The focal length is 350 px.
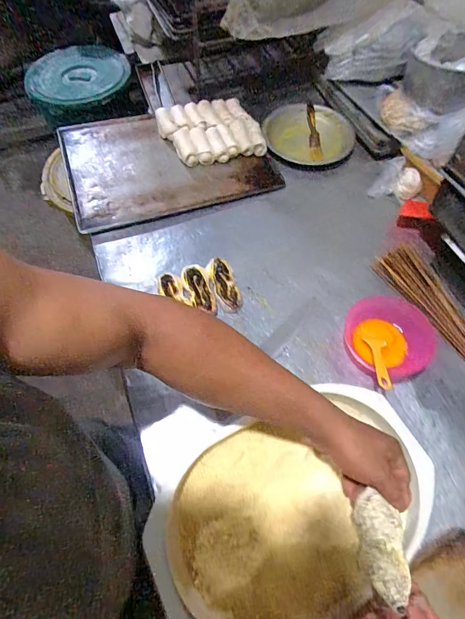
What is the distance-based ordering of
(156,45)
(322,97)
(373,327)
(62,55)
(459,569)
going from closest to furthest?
(459,569)
(373,327)
(322,97)
(156,45)
(62,55)

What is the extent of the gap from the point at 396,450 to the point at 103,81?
6.023 ft

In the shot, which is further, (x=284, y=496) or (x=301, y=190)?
(x=301, y=190)

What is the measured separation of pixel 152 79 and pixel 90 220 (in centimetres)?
65.9

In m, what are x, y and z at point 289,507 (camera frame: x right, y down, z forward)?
(0.077, 0.267, 0.468)

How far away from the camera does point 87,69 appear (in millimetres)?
1563

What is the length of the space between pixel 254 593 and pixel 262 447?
16.8 cm

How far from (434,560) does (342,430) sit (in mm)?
250

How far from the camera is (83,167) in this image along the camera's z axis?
0.792 meters

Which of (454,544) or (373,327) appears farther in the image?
(373,327)

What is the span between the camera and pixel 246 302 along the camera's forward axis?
64.4 cm

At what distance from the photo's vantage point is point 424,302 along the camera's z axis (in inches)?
25.18

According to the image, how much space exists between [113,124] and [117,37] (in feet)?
2.786

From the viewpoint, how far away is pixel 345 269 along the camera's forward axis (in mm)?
679

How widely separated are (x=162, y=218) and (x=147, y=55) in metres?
0.956

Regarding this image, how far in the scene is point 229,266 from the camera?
2.104 feet

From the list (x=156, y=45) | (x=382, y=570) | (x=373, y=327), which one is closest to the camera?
(x=382, y=570)

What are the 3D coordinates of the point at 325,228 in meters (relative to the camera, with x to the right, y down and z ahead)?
(0.196, -0.173, 0.737)

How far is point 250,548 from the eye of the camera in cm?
45.0

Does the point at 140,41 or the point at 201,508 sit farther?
the point at 140,41

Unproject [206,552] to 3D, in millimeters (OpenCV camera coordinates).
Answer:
(-34, 313, 448)

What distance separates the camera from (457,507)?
48.4 cm

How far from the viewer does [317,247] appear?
71.3 centimetres
